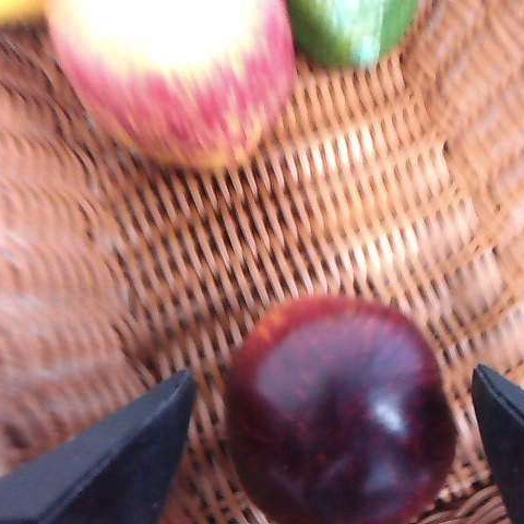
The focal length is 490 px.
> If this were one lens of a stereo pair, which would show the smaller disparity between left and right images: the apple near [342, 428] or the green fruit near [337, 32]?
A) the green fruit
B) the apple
A
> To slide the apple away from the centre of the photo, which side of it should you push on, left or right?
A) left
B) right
A
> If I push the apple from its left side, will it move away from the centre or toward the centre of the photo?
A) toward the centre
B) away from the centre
B
